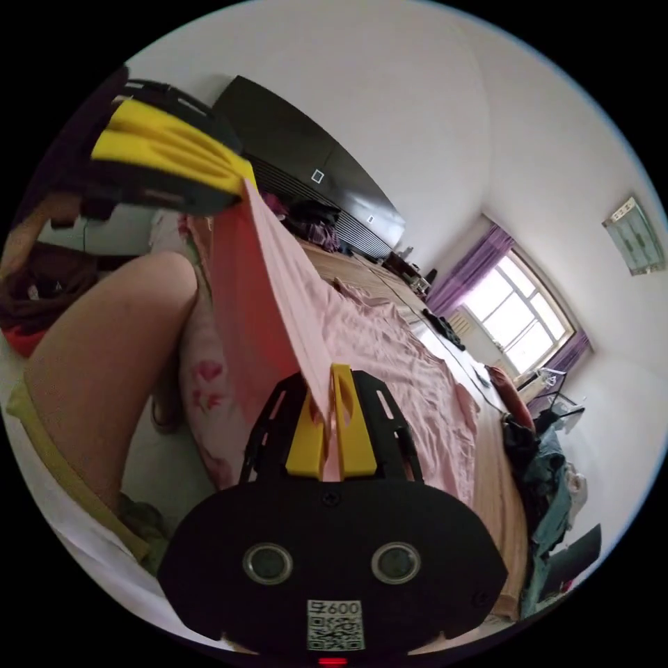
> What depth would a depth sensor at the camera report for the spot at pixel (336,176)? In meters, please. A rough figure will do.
Roughly 1.5 m
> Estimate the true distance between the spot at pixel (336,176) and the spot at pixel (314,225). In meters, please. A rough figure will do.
Roughly 0.8 m
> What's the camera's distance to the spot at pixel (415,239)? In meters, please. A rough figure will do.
Roughly 3.6 m
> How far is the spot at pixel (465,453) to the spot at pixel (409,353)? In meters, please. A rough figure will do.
Roughly 0.5 m
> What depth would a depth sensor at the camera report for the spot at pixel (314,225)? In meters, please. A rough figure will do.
Roughly 1.2 m
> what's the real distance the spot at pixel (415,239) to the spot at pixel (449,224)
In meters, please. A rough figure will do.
Roughly 1.4 m
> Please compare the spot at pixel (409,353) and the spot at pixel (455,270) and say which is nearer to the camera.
The spot at pixel (409,353)
